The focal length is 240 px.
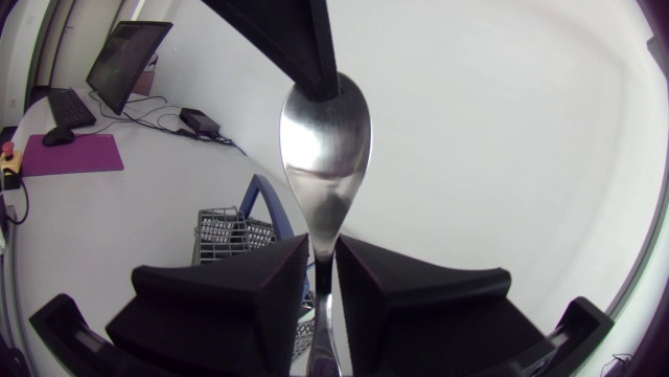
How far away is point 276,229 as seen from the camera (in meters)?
0.23

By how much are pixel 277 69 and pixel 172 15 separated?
1750mm

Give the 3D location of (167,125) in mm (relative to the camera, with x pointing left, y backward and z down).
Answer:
(705, -883, -230)

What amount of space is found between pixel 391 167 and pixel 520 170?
0.42 m

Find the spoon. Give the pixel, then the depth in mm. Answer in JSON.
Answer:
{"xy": [325, 148], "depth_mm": 97}

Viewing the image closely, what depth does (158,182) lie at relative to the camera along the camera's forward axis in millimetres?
516

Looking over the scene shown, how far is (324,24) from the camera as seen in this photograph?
8.3cm

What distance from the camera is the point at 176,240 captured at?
1.288 ft

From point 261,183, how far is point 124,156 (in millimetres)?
552

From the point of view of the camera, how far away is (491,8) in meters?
0.51

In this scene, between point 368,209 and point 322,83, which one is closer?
point 322,83

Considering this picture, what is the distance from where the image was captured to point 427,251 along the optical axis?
676 millimetres

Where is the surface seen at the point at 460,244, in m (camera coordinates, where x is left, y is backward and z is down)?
(-0.415, -0.624, 0.208)

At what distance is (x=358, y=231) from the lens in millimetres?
784

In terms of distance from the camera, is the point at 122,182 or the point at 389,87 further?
the point at 389,87

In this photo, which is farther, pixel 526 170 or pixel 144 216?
pixel 526 170

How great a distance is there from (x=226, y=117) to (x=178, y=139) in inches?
12.59

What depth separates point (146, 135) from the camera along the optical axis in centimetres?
70.0
